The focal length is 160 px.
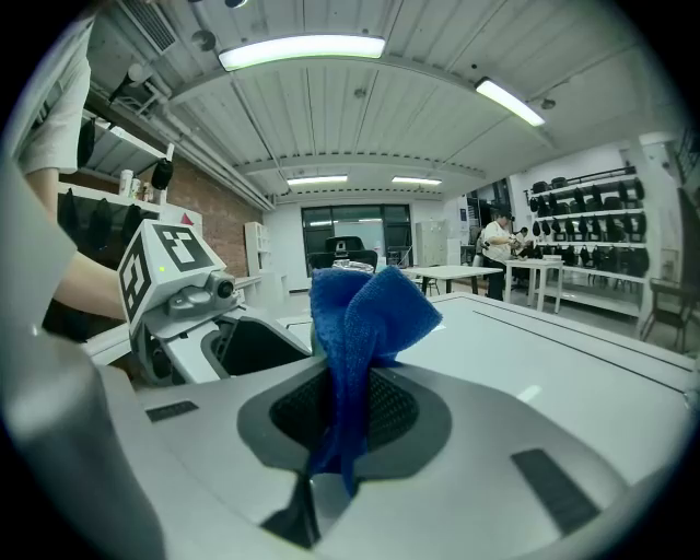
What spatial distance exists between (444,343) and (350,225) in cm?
448.4

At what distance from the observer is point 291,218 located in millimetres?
4320

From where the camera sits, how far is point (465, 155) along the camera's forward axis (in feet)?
8.142

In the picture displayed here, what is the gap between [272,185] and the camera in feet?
11.364

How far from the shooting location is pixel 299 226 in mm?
4371

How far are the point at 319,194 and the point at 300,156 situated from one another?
5.574ft

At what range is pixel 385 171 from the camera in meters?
3.310

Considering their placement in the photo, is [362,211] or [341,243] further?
[362,211]

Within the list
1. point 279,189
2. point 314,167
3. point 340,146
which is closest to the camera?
point 340,146

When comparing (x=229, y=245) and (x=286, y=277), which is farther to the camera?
(x=286, y=277)

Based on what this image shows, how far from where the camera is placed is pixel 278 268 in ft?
14.574

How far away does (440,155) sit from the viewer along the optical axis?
2.635 m

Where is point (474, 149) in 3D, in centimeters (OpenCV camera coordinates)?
(231.9, -238.0, 220.3)

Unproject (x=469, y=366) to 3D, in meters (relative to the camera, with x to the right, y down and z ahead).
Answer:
(0.151, 0.116, 0.167)

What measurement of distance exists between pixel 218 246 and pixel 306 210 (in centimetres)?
261.3

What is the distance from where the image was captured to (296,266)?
177.75 inches

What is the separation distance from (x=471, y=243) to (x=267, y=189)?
6187 millimetres
